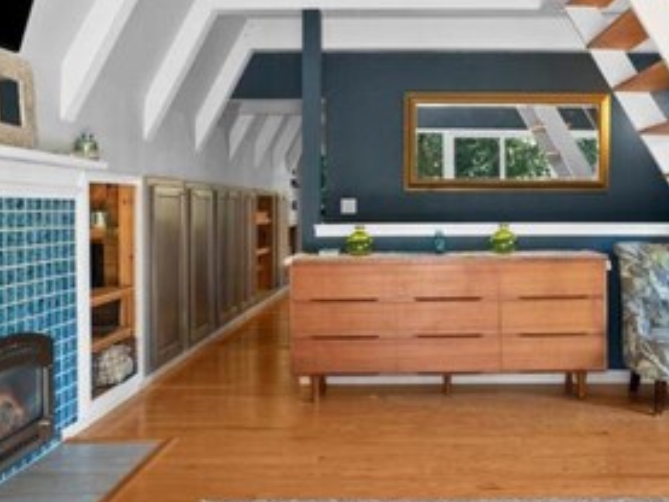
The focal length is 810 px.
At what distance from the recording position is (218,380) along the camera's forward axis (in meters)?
5.69

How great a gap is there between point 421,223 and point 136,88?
2082mm

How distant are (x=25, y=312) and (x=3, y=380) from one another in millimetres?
335

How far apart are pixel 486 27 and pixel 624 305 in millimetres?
2182

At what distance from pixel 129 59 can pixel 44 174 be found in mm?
1282

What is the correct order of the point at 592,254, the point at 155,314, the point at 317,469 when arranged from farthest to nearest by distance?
the point at 155,314, the point at 592,254, the point at 317,469

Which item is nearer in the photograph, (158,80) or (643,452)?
(643,452)

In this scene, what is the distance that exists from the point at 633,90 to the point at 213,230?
3792mm

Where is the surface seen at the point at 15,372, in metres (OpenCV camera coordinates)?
(-1.41, 0.53, 3.84)

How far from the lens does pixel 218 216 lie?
24.0 feet

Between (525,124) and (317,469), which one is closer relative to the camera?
(317,469)

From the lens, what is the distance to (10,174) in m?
3.68

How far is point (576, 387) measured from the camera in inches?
198

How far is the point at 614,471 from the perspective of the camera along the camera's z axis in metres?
3.60

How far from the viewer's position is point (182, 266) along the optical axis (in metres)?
6.26

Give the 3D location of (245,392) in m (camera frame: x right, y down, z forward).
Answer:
(-0.55, 0.88, 5.32)

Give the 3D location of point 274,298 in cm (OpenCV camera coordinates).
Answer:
(-70, 54, 997)

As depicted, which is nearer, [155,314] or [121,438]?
[121,438]

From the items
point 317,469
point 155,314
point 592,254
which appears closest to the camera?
point 317,469

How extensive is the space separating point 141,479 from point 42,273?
1.10 metres

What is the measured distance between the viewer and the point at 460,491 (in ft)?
11.3

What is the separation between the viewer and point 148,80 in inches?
214

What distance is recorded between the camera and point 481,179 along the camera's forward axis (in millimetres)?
5609
